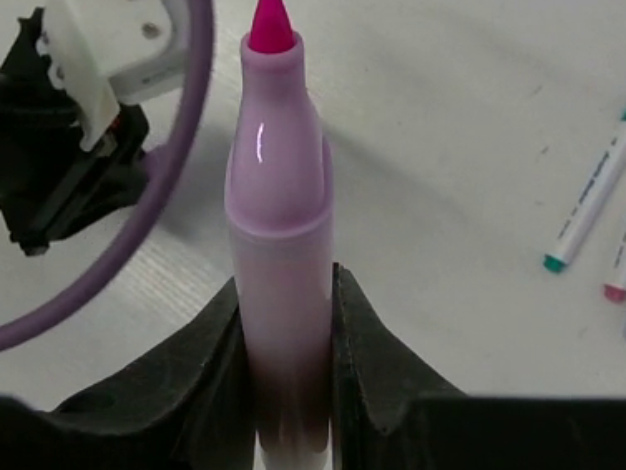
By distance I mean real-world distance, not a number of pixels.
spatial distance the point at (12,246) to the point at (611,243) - 0.373 meters
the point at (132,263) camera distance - 0.418 meters
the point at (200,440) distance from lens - 0.070 meters
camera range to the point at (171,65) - 0.258 meters
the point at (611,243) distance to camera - 0.362 meters
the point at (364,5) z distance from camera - 0.392 meters
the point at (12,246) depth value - 0.435 meters
